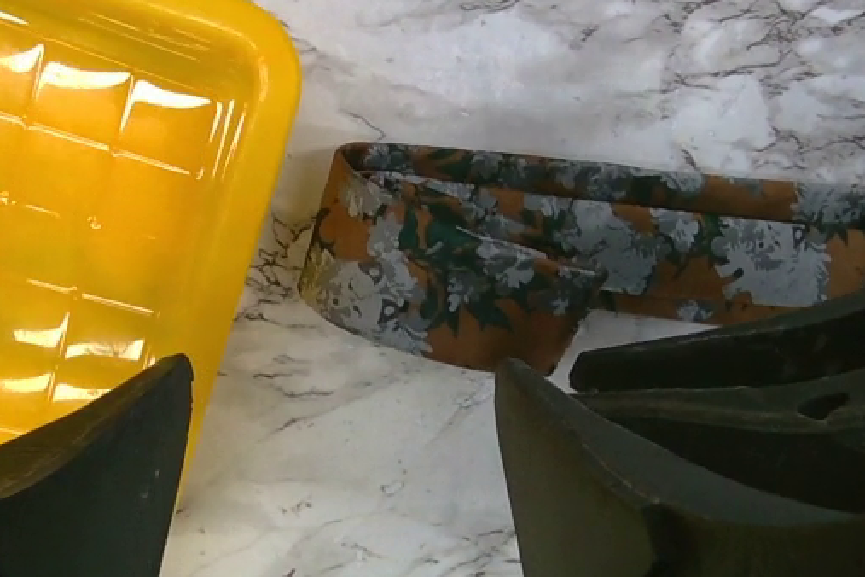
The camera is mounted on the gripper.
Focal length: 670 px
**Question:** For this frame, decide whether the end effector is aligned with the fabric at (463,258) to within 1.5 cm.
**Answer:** no

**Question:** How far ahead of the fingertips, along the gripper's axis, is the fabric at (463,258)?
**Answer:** 5.0 cm

